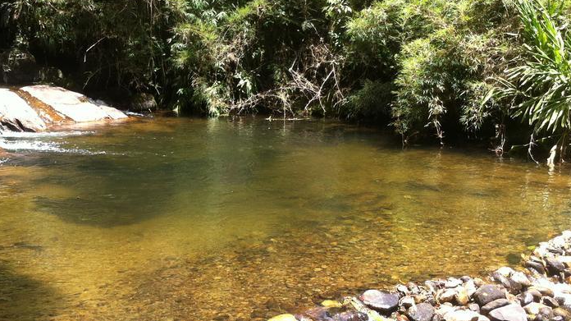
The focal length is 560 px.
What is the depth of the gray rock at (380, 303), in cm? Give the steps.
Opposite edges: (360, 297), (399, 304)
Physical span: about 32.9 cm
Span in pixels = sqrt((399 - 360)^2 + (304 - 297)^2) = 40 px
Depth = focal length * physical span / span in pixels = 560 * 32.9 / 40 = 460.6 cm
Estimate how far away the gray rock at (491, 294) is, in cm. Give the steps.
Opposite edges: (473, 299), (504, 288)
Physical span: about 27.9 cm
Span in pixels = sqrt((504 - 473)^2 + (299 - 288)^2) = 33 px
Depth = focal length * physical span / span in pixels = 560 * 27.9 / 33 = 473.5 cm
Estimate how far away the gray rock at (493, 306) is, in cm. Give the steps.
Opposite edges: (480, 312), (508, 299)
Physical span: about 25.7 cm
Span in pixels = sqrt((508 - 480)^2 + (312 - 299)^2) = 31 px
Depth = focal length * physical span / span in pixels = 560 * 25.7 / 31 = 464.3 cm
